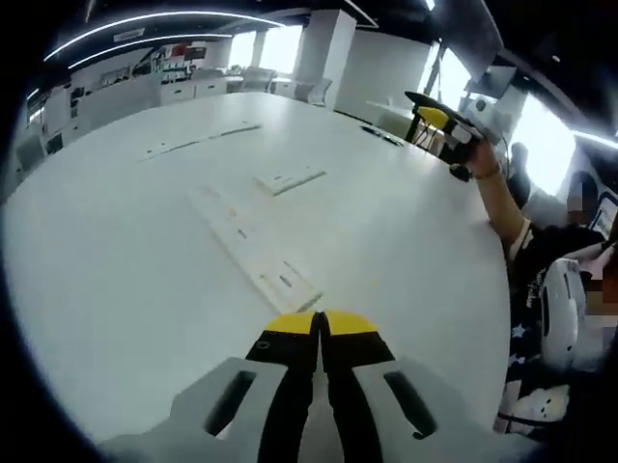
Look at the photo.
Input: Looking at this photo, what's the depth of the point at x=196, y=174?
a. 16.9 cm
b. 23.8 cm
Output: b
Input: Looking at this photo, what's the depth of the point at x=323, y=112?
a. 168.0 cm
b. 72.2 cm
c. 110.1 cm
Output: b
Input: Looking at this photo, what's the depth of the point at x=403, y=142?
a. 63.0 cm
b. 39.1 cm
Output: a
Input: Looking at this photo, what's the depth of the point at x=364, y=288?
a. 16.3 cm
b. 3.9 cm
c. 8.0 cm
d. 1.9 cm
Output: a
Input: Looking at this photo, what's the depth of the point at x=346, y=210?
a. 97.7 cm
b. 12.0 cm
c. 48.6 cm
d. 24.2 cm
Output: d
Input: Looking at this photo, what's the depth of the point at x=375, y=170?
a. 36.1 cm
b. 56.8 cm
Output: a
